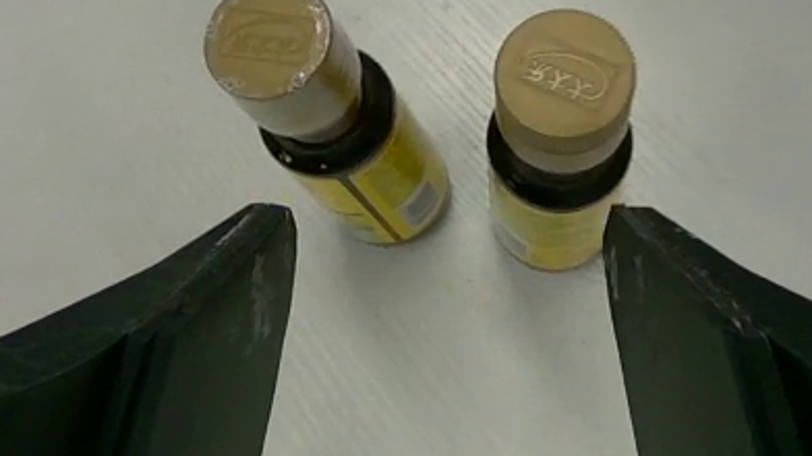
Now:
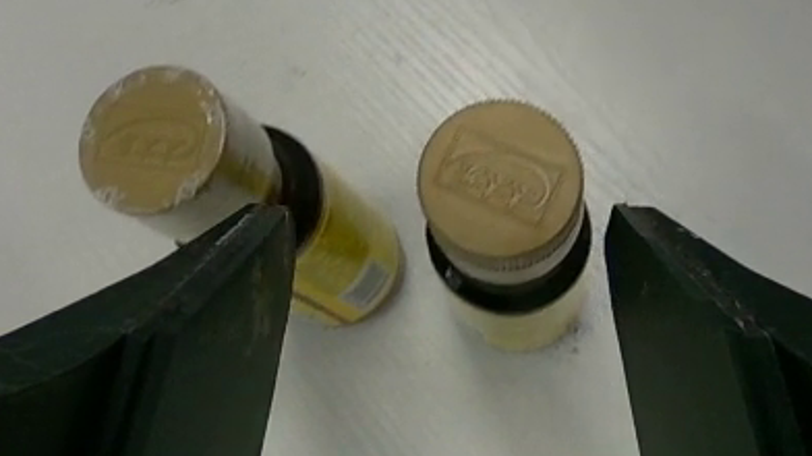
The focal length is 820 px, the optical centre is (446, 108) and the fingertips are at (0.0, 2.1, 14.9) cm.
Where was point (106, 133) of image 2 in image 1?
[226, 33]
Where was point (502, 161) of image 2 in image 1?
[567, 59]
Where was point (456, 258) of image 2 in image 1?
[520, 145]
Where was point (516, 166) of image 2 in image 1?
[579, 64]
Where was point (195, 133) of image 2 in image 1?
[304, 33]
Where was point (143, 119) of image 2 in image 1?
[258, 21]
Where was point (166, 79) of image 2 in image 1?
out of view
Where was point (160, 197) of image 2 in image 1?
[275, 86]
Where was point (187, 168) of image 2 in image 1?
[298, 62]
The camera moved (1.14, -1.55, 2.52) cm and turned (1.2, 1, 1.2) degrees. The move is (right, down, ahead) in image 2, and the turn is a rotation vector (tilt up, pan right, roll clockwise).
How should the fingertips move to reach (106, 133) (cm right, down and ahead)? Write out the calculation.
In image 1: (226, 33)
Lens distortion: small
Without the rotation = (226, 33) rotated by (-1.2, -1, -1.2) degrees = (210, 55)
Disparity in x = 210 - 106 = 104 px
Pixels from centre = 210 - 446 = -236 px
Depth = (focal length * move right - pixels from centre * move ahead) / disparity = (820 * 1.14 - (-236) * 2.52) / 104 = (934.8 - (-594.72)) / 104 = 1529.52 / 104 = 14.7 cm
Right of the camera = (x - centre x) * depth / focal length = (106 - 446) * 14.7 / 820 = -6.1 cm
Down from the camera = (y - centre y) * depth / focal length = (133 - 108) * 14.7 / 820 = 0.4 cm
From the fingertips = (right, down, depth) - fingertips = (-6.1, 0.4, 14.7) - (0.0, 2.1, 14.9) = (-6.1, -1.7, -0.2) cm
Between the fingers? no
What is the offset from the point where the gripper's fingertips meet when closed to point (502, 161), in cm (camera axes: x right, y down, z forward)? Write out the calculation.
In image 1: (567, 59)
Lens distortion: small
Without the rotation = (567, 59) rotated by (-1.2, -1, -1.2) degrees = (551, 74)
Disparity in y = 74 - 161 = -87 px
Pixels from centre = 74 - 108 = -34 px
Depth = (focal length * move down - pixels from centre * move ahead) / disparity = (820 * (-1.55) - (-34) * 2.52) / (-87) = (-1271 - (-85.68)) / (-87) = -1185.32 / (-87) = 13.6 cm
Right of the camera = (x - centre x) * depth / focal length = (502 - 446) * 13.6 / 820 = 0.9 cm
Down from the camera = (y - centre y) * depth / focal length = (161 - 108) * 13.6 / 820 = 0.9 cm
From the fingertips = (right, down, depth) - fingertips = (0.9, 0.9, 13.6) - (0.0, 2.1, 14.9) = (0.9, -1.2, -1.3) cm
Between the fingers? maybe
